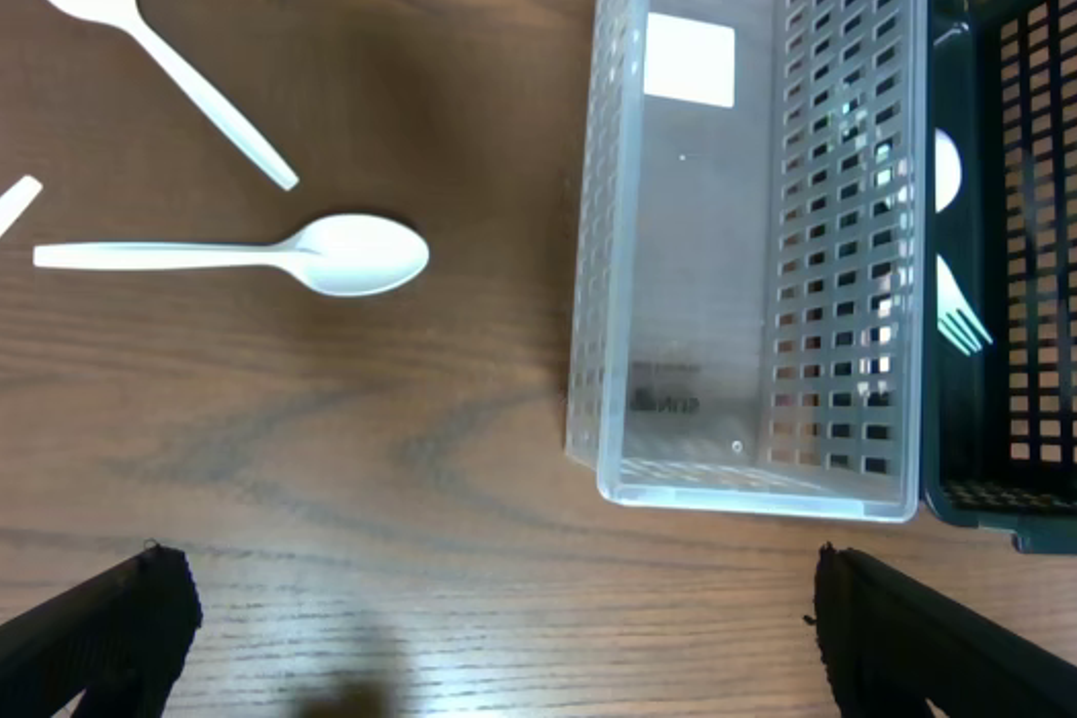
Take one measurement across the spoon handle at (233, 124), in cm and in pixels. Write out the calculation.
True size ≈ 10.1 cm
Edge pixels: (134, 25), (295, 186)
Size in the image = √((295 − 134)² + (186 − 25)²) = 228 px
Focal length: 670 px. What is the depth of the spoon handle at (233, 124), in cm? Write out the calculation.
Depth = focal length × true size ÷ size in the image = 670 × 10.1 ÷ 228 = 29.7 cm
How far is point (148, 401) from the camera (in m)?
0.287
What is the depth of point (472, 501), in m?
0.310
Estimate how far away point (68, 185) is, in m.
0.288
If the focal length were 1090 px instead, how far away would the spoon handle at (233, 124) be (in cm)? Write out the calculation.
Depth = focal length × true size ÷ size in the image = 1090 × 10.1 ÷ 228 = 48.3 cm
